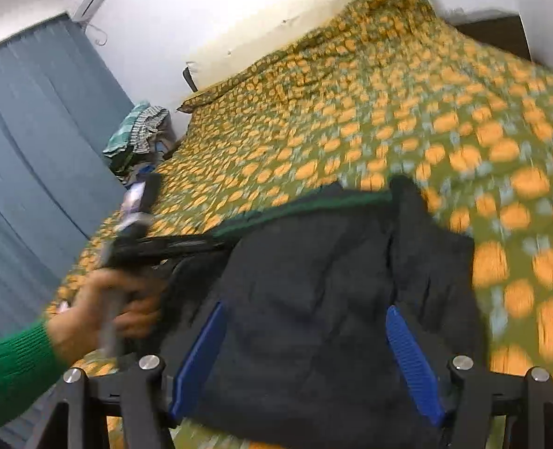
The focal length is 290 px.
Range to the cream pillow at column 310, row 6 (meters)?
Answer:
It's 1.30 m away.
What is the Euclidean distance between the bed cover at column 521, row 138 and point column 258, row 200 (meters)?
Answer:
approx 0.48 m
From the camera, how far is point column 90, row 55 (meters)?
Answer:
I'd say 1.98 m.
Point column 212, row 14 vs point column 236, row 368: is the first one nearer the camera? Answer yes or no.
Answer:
No
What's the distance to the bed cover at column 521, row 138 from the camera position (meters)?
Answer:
Close to 0.27 m.
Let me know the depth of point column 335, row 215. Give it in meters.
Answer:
About 0.31 m from the camera.
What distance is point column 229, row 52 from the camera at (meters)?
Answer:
The camera is 1.65 m from point column 229, row 52.
